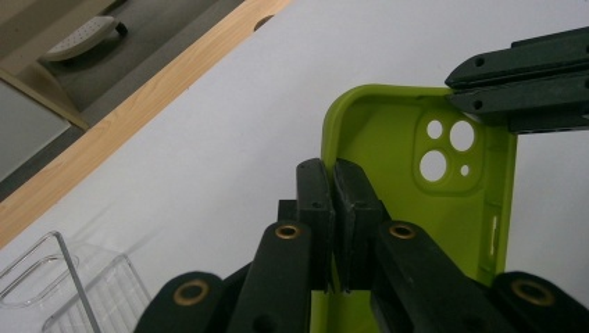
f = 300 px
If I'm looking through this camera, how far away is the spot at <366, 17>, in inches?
14.1 in

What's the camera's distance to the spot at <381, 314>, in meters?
0.064 m

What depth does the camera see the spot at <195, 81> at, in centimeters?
41.4 cm

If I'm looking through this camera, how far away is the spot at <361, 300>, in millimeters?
104 mm

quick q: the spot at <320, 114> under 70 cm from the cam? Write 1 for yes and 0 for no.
1

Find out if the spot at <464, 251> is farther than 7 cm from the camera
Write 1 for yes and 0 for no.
1

